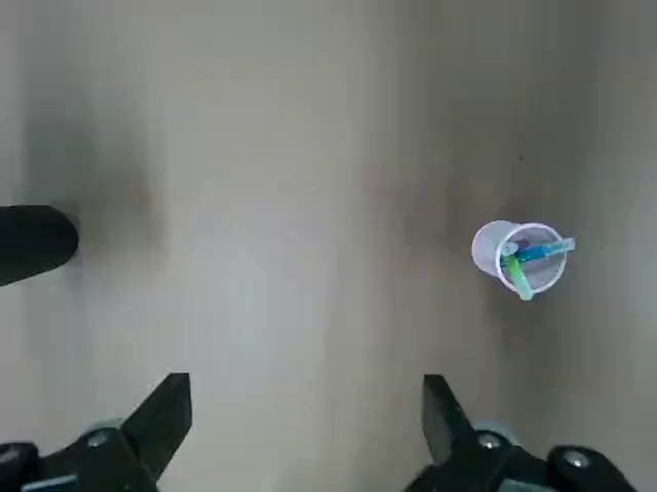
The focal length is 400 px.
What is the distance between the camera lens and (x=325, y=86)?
55.0cm

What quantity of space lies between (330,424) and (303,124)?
1.508 ft

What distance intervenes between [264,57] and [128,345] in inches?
18.40

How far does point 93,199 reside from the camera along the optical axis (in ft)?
1.864

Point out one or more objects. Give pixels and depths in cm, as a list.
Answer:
- blue pen (536, 249): 50.5 cm
- green pen (519, 280): 50.5 cm

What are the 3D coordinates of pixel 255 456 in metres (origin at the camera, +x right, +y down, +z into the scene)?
(-0.120, 0.329, 0.634)

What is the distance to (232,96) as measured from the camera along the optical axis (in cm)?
55.0

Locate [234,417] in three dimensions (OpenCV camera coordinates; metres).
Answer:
(-0.150, 0.261, 0.623)

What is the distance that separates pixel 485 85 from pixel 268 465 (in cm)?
66.4

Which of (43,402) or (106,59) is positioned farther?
(43,402)

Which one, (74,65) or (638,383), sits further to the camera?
(638,383)

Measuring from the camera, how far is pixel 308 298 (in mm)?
596

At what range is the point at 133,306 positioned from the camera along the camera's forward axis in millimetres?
594

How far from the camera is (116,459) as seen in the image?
8.9 cm

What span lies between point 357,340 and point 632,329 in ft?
1.404

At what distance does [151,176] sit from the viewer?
56.5cm

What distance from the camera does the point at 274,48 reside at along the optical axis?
1.774ft
